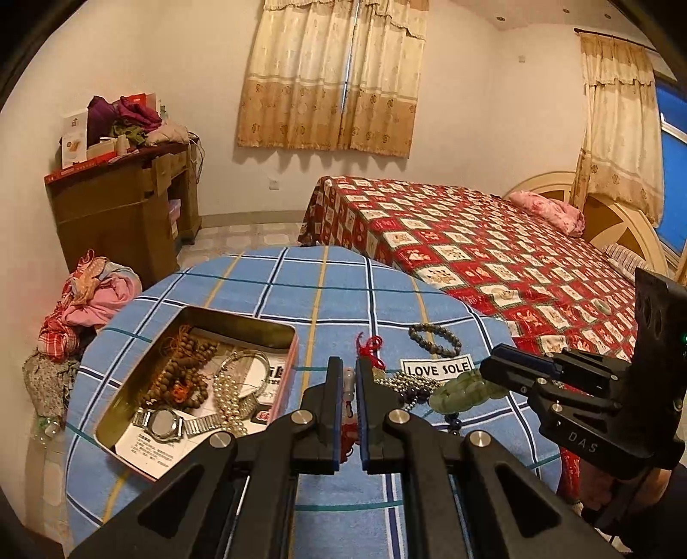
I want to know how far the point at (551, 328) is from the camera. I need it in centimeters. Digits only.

38.8

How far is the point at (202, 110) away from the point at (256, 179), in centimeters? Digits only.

79.8

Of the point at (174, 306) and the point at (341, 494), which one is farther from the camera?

point at (174, 306)

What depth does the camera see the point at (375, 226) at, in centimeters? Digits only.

75.0

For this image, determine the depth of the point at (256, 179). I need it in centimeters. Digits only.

196.6

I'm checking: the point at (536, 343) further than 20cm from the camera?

Yes.

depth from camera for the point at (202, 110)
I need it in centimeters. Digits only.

142.9

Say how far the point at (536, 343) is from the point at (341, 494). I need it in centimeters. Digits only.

37.3

